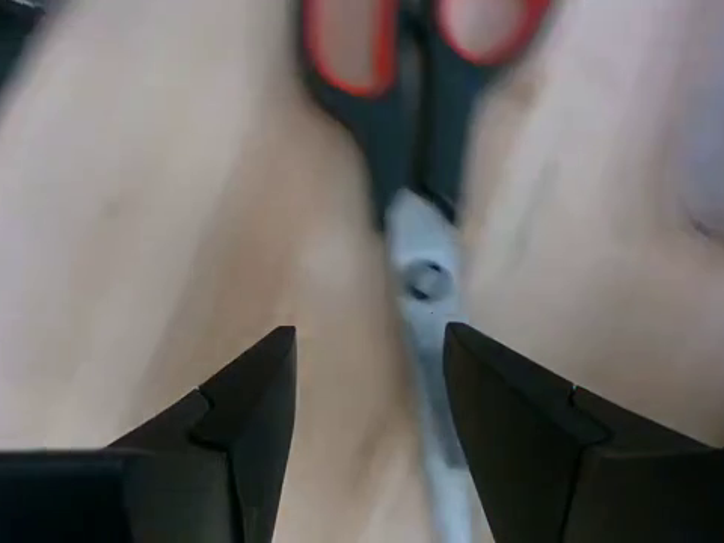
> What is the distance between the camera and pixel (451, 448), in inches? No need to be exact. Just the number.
5
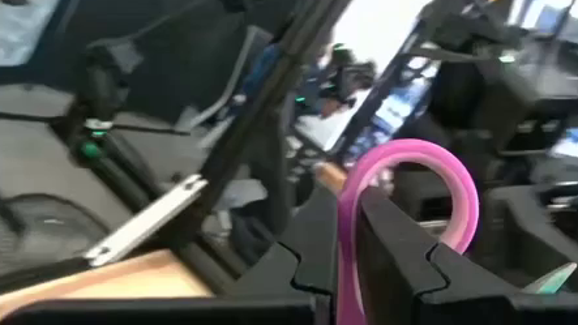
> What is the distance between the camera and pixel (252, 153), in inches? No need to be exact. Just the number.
21
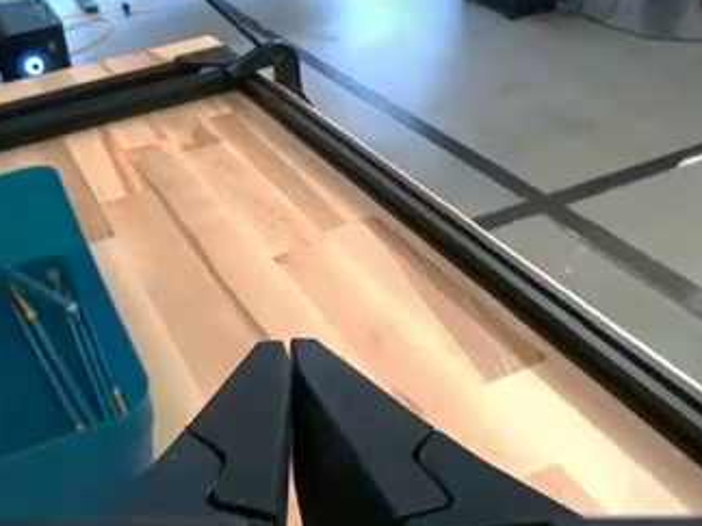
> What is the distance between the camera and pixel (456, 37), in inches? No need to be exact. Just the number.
130
